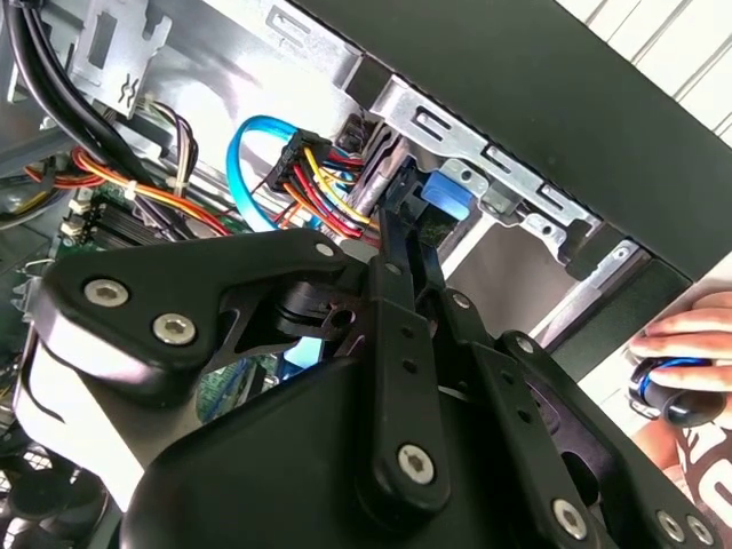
Prompt: From where this photo was taken, how far away is the spot at pixel (695, 333) in cm? Round it. Tell me briefly.
Response: About 34 cm.

Prompt: What is the distance between the spot at pixel (86, 184) and the spot at pixel (426, 158), measured point to point in cm? Round it. Tell me briefly.
Response: About 23 cm apart.

Prompt: Say how far the spot at pixel (243, 440) is from the spot at pixel (695, 333). [cm] Round it. Tell me briefly.
Response: approx 39 cm

